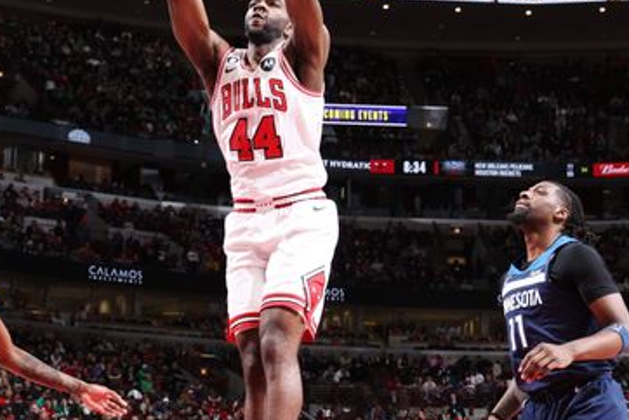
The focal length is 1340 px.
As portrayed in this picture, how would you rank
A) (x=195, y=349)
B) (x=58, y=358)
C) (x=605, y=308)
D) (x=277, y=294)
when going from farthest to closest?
(x=195, y=349)
(x=58, y=358)
(x=605, y=308)
(x=277, y=294)

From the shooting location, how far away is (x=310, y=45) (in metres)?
5.16

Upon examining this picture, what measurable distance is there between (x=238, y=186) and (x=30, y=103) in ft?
109

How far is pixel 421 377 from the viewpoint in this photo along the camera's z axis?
3817cm

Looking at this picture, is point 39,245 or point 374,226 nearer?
point 39,245

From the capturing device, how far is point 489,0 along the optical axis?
3871 centimetres

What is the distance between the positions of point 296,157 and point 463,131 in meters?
37.7

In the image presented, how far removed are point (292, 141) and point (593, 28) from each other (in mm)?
38856

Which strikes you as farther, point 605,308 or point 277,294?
point 605,308

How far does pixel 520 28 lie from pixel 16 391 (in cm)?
2253

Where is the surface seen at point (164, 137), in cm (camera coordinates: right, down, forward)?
(-430, -206, 3828)

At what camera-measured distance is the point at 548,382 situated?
6.14 meters

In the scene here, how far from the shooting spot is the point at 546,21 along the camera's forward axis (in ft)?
137

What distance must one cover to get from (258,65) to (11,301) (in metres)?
31.6

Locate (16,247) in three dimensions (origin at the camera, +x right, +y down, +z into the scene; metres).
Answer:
(-7.40, 0.93, 33.21)

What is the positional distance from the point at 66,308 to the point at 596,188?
700 inches

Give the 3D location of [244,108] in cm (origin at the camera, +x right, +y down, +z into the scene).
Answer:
(-27, -39, 514)

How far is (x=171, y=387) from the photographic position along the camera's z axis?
33.7 m

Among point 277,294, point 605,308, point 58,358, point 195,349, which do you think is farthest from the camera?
point 195,349

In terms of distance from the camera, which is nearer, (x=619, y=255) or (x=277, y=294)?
(x=277, y=294)

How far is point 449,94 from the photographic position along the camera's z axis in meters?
44.0

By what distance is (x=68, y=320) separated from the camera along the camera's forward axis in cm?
3547

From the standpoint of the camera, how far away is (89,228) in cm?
3689
